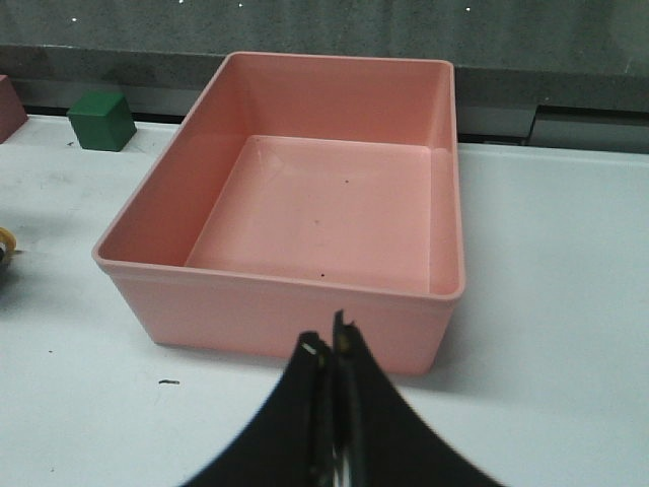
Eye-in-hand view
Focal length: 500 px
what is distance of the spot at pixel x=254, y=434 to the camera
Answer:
Close to 7.4 centimeters.
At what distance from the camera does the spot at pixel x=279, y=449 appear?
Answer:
Approximately 6.9 centimeters.
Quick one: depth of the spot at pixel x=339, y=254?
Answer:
That's 45.6 centimeters.
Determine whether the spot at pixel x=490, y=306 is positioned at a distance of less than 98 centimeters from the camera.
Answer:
yes
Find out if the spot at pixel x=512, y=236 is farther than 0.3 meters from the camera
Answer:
yes
